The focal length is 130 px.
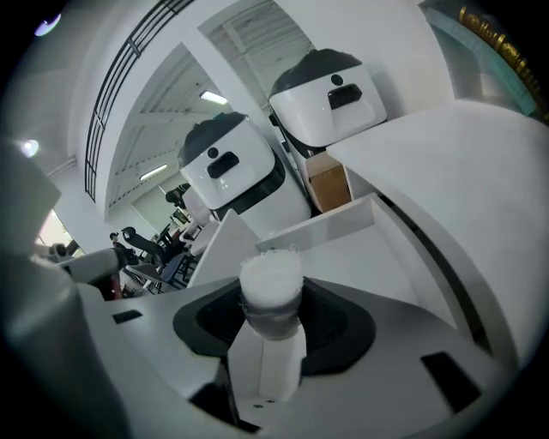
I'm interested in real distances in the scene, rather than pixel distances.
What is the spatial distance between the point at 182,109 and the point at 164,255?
10.068 ft

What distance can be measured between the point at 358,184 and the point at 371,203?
0.157 ft

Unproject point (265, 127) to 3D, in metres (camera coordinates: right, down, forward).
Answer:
(-0.086, -0.841, 1.089)

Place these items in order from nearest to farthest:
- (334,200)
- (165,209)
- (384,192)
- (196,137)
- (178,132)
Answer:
(384,192)
(334,200)
(196,137)
(178,132)
(165,209)

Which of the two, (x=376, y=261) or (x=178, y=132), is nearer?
(x=376, y=261)

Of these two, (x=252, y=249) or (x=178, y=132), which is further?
(x=178, y=132)

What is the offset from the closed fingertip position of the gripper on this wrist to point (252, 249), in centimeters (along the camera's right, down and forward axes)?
(-4.7, 2.9, 20.5)

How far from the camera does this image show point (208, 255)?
0.195 metres

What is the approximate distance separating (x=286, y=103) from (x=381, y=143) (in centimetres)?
53.3

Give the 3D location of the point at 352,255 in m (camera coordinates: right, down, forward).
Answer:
(0.162, 0.083, 0.239)

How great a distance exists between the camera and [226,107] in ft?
10.782

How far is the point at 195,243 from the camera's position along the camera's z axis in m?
1.240

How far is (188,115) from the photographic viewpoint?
231.7 centimetres

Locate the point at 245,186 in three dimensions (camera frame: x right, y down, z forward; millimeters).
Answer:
(-151, -154, 659)

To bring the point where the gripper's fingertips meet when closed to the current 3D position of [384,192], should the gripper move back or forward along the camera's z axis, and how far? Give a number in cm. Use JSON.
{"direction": "back", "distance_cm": 2.1}

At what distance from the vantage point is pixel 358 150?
14.8 centimetres

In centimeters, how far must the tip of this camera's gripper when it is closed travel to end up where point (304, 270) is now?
20.6

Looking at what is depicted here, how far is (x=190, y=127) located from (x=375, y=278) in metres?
4.762

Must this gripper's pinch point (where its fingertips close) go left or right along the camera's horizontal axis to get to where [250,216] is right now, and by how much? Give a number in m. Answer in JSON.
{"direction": "left", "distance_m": 0.129}

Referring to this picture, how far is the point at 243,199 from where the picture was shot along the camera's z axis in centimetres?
68.9

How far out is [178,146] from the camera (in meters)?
3.639

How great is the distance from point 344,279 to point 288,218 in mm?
593

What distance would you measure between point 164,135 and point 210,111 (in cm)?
147.3

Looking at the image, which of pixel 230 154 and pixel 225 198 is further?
pixel 225 198

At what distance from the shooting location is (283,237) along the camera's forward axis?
300 mm

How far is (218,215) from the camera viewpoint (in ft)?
2.410

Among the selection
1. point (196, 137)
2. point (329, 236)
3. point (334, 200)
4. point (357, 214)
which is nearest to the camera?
point (357, 214)
